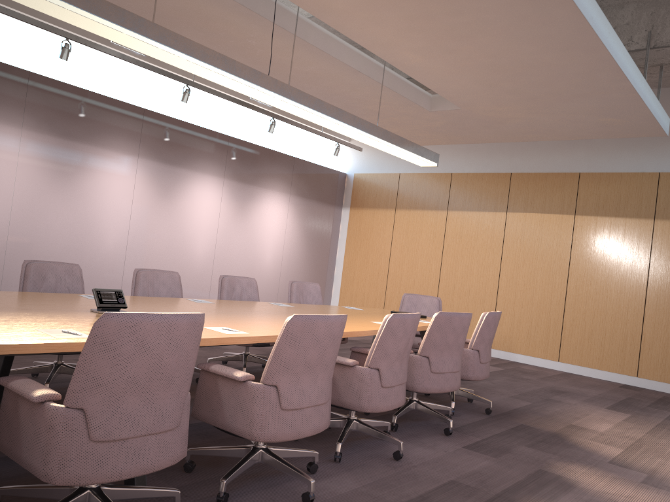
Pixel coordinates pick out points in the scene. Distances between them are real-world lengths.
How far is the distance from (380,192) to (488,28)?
22.5ft

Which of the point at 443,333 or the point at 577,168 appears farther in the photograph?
the point at 577,168

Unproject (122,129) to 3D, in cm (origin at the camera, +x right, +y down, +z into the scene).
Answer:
(-288, -165, 786)

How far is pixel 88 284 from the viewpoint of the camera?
7.65 meters

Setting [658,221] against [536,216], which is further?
[536,216]

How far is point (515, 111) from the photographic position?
633cm

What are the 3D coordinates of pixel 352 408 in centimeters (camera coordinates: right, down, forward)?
(11, 97, 359)

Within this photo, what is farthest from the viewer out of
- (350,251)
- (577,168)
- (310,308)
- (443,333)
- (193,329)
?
(350,251)

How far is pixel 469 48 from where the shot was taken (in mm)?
4750

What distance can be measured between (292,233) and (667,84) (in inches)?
248

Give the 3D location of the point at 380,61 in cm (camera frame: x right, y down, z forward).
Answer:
(63, -261, 799)

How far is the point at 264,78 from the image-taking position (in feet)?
14.0

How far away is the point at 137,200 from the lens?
8124 mm

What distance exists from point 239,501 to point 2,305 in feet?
5.71

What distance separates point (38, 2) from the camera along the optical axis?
10.1ft

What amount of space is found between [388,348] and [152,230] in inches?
222

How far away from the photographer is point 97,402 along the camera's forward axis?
207 centimetres

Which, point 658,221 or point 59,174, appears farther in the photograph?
point 658,221

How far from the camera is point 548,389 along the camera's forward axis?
7065mm

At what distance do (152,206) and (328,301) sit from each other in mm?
4432

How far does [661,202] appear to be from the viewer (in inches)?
321

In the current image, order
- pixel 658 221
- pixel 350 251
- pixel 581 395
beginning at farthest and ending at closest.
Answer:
pixel 350 251 → pixel 658 221 → pixel 581 395

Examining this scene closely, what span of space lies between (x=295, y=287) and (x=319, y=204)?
4.68 m
